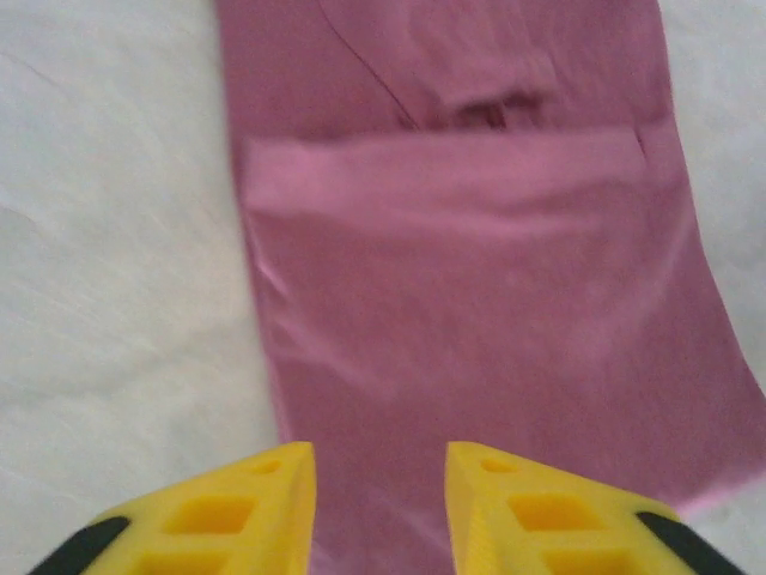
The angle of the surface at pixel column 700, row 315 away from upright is 89°.
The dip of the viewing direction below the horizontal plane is 71°.
